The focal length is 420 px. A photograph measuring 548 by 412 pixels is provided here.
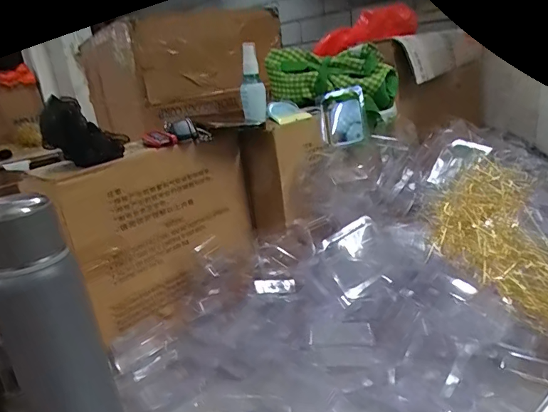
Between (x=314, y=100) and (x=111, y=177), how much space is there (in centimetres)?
36.1

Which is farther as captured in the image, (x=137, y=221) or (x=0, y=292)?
(x=137, y=221)

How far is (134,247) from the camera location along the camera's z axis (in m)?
0.569

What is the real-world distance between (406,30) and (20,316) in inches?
31.01

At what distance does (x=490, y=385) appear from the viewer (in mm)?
444

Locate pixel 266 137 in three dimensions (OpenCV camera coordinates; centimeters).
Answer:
(-1.1, -10.1, 62.0)

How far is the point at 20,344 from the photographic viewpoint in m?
0.459

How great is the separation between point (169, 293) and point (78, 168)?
0.215 m

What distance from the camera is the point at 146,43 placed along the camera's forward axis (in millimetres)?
725

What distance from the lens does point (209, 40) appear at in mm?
821

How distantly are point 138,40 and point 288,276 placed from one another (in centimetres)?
47.6

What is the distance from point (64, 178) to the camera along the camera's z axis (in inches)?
20.32

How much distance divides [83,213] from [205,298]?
0.203 metres

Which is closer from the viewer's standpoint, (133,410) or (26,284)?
(26,284)

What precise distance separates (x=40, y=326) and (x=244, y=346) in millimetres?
233

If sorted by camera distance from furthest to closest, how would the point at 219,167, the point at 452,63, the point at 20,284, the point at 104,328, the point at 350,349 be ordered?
the point at 452,63 → the point at 219,167 → the point at 104,328 → the point at 350,349 → the point at 20,284

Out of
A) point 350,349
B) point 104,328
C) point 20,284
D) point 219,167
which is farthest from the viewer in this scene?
point 219,167

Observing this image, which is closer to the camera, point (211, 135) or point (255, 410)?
point (255, 410)

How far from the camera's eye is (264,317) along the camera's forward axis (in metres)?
0.550

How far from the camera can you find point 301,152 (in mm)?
665

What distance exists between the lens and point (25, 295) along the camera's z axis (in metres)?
0.398

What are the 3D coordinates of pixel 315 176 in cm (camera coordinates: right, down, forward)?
(6.8, -4.8, 68.9)

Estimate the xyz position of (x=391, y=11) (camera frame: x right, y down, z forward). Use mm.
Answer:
(233, -384, 839)
